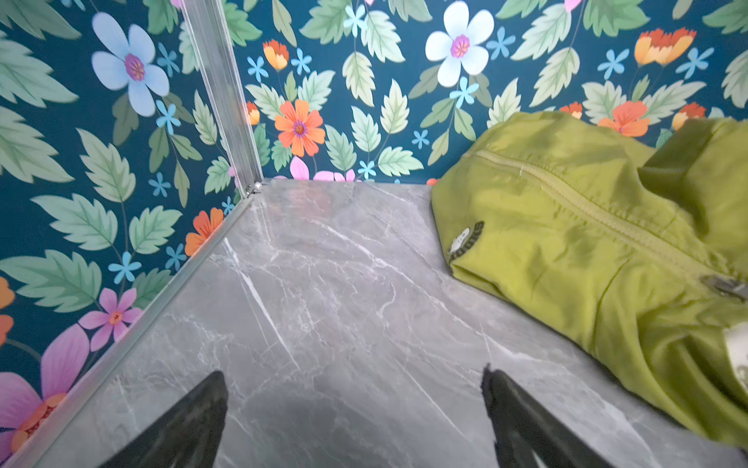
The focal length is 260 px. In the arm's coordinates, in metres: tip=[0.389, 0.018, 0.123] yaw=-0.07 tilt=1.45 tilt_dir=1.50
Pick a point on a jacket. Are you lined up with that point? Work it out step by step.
Jacket: pixel (567, 226)
Where the gripper would land, going straight down: below the picture
Offset right in the picture ~ 0.188 m
Offset up in the picture ~ 0.146 m
Picture right, in the arm's axes = (cos(yaw), sin(yaw)) = (cos(-0.07), sin(-0.07)) = (0.998, -0.070)
Picture up, in the arm's axes = (-sin(yaw), cos(yaw)) = (0.070, 0.998)
Move = offset right * picture right + offset up * picture up = 0.188 * (0.998, -0.070) + 0.146 * (0.070, 0.998) = (0.198, 0.133) m
New position = tip + move = (0.389, 0.018) + (0.198, 0.133) = (0.587, 0.151) m
Distance to move = sqrt(0.198**2 + 0.133**2) = 0.239 m
Lined up (within 0.02 m)? 0.239 >= 0.02, so no
